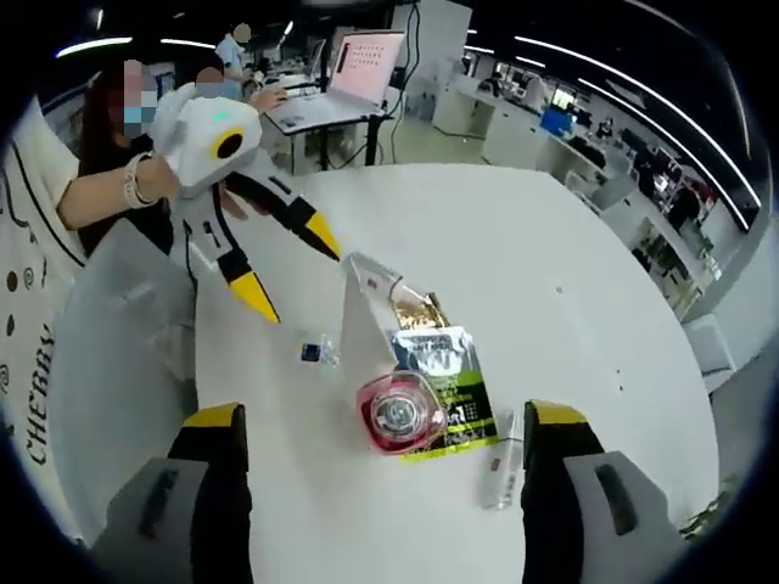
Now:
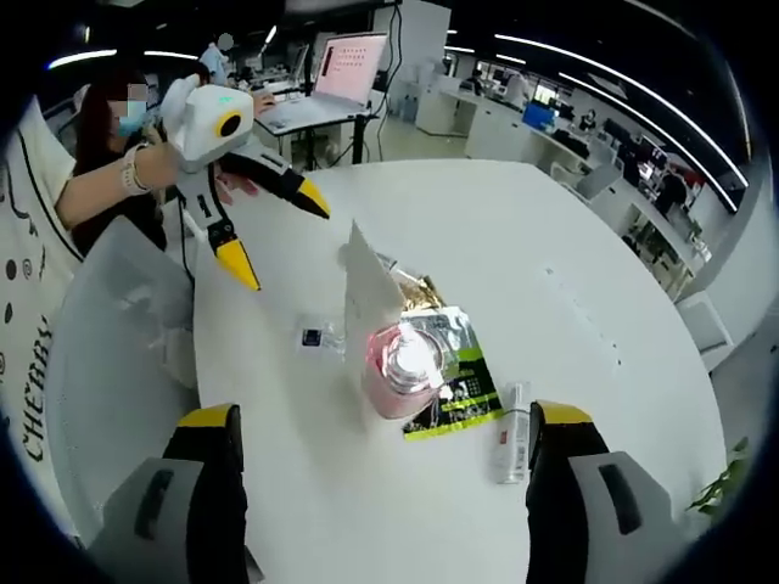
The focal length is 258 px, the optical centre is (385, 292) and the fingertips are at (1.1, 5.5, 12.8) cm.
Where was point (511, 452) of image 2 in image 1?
[502, 479]
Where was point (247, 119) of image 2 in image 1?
[251, 135]
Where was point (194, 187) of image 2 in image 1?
[196, 214]
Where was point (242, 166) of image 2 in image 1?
[249, 187]
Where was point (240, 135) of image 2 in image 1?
[244, 153]
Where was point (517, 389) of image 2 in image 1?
[514, 417]
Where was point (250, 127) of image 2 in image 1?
[256, 141]
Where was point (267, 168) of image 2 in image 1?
[274, 195]
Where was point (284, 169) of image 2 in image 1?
[292, 198]
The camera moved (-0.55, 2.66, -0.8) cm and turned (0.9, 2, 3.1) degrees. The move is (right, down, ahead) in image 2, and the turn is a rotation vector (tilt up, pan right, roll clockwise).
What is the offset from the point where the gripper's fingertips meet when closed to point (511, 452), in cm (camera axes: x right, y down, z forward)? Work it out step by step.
Same point in image 1: (502, 479)
Lens distortion: too large to triangulate
Estimated depth ≈ 20.4 cm
Right of the camera ≈ 12.9 cm
Down from the camera ≈ 16.3 cm
From the fingertips = (right, down, depth) − fingertips = (12.9, 16.3, 20.4) − (1.1, 5.5, 12.8) = (11.8, 10.8, 7.6) cm
Is that point where the fingertips would close? no
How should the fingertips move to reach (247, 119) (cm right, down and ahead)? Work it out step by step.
Same point in image 1: (251, 135)
Lens distortion: too large to triangulate
Estimated depth ≈ 16.6 cm
Right of the camera ≈ -12.2 cm
Down from the camera ≈ -15.3 cm
From the fingertips = (right, down, depth) − fingertips = (-12.2, -15.3, 16.6) − (1.1, 5.5, 12.8) = (-13.3, -20.8, 3.8) cm
Is that point where the fingertips would close? no
